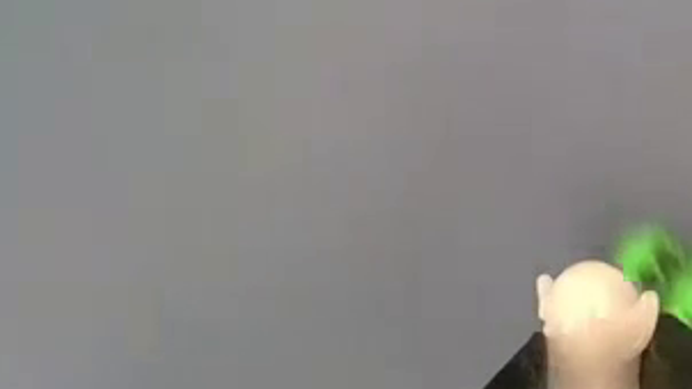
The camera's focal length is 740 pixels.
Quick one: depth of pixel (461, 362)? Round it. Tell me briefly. The scene depth at pixel (461, 362) is 6 in.
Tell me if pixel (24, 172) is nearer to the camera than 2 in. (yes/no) no
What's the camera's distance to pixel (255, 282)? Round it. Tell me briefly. The z-distance from the camera to pixel (255, 282) is 6 in.
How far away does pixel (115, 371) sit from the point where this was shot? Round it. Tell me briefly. Looking through the camera, pixel (115, 371) is about 6 in away.
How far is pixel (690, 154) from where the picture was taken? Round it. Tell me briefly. Measured from the camera, pixel (690, 154) is 5 in away.
